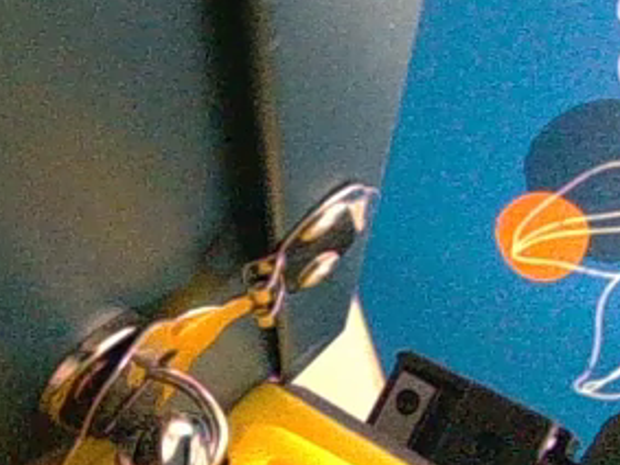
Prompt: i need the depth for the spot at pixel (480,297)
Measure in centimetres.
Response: About 62.8 centimetres.

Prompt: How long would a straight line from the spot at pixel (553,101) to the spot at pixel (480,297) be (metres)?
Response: 0.142 metres or so.

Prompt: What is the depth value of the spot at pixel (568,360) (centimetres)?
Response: Around 63.5 centimetres.

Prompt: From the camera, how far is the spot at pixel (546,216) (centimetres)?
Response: The spot at pixel (546,216) sits about 62.2 centimetres away.

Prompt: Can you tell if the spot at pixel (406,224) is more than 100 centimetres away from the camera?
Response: No

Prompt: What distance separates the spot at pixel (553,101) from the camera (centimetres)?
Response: 61.4 centimetres.

